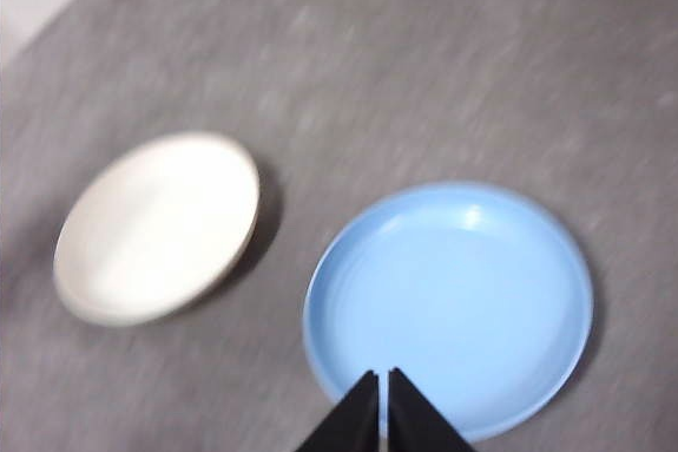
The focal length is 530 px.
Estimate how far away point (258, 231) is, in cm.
47.7
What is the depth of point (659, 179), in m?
0.406
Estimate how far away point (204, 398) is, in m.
0.406
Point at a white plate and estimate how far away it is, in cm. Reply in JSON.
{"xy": [158, 226], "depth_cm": 50.1}
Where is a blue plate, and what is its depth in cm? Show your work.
Location: (448, 307)
Opposite edges: (317, 266), (586, 344)
Size in the image = sqrt((586 - 317)^2 + (344 - 266)^2) = 280 px
True size ≈ 19.9 cm
Depth = focal length * true size / size in the image = 530 * 19.9 / 280 = 37.7 cm
